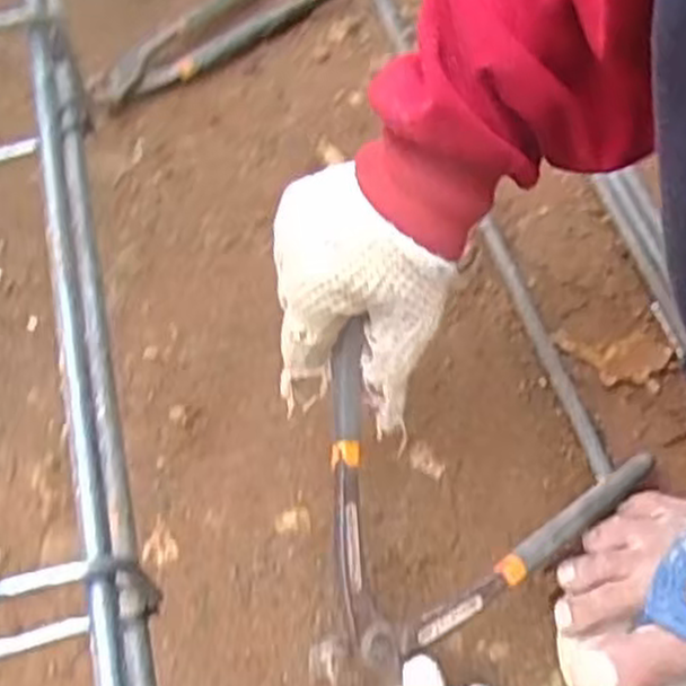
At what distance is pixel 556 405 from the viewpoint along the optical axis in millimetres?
537

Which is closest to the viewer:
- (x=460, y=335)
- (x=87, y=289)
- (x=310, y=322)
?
(x=87, y=289)

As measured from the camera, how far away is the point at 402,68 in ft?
1.305

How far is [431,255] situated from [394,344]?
0.153 feet

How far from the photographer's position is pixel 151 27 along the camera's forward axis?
0.734 metres

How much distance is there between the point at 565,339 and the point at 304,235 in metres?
0.212

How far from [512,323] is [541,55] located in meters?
0.240

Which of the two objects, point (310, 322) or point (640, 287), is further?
point (640, 287)

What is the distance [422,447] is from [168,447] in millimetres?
146

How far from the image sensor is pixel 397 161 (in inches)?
15.90

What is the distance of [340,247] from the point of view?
0.409m

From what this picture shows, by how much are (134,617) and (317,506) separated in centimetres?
23.1

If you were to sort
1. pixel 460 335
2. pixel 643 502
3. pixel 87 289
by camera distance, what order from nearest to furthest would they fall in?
pixel 87 289 < pixel 643 502 < pixel 460 335

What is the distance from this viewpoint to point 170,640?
0.478 meters

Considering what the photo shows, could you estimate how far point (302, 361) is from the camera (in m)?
0.430

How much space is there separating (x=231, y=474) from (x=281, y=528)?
4.2cm

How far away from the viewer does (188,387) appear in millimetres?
541

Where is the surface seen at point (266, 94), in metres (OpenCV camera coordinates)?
(-0.056, -0.181, 0.642)

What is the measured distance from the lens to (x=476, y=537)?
0.502 metres

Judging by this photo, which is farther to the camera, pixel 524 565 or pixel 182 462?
pixel 182 462

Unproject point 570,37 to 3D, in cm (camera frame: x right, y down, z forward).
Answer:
(9.0, -12.1, 34.6)

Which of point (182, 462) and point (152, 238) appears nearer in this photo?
point (182, 462)

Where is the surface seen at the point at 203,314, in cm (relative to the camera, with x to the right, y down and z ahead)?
(-8.8, -1.9, 57.0)
